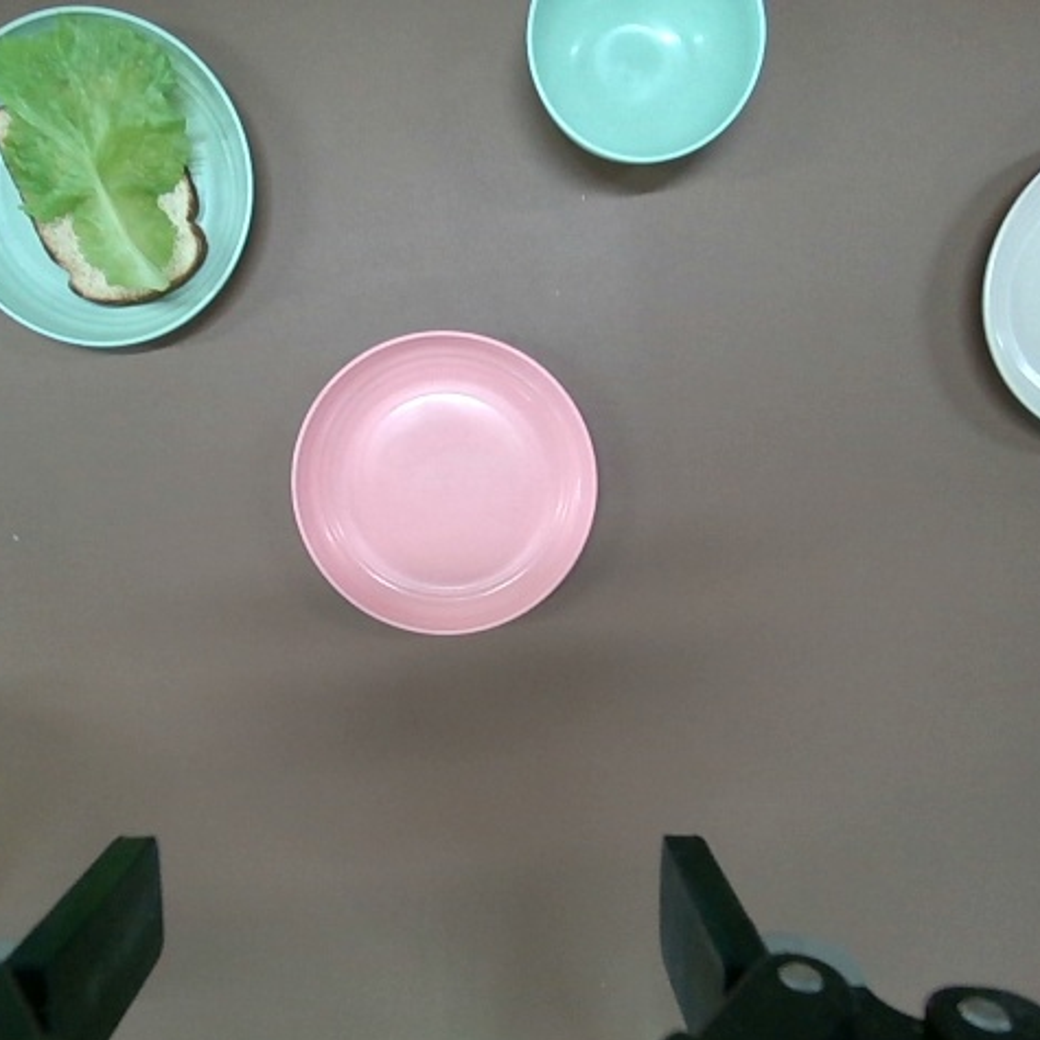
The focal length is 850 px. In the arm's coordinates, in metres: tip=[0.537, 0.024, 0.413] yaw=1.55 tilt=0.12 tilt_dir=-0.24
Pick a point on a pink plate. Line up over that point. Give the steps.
Pink plate: pixel (443, 454)
Going straight down, the gripper lands at: (467, 501)
Error right in the image ≈ -0.016 m
Error up in the image ≈ 0.032 m
Image right, in the arm's axes = (cos(yaw), sin(yaw)) = (cos(1.55), sin(1.55)) = (0.021, 1.000)
Image up, in the arm's axes = (-sin(yaw), cos(yaw)) = (-1.000, 0.021)
Move = error right * image right + error up * image up = -0.016 * (0.021, 1.000) + 0.032 * (-1.000, 0.021) = (-0.032, -0.015) m
Target = tip + move = (0.537, 0.024) + (-0.032, -0.015) = (0.505, 0.009) m
Distance to move = sqrt((-0.032)^2 + (-0.015)^2) = 0.035 m
Already lined up (within 0.02 m)? 0.035 >= 0.02, so no
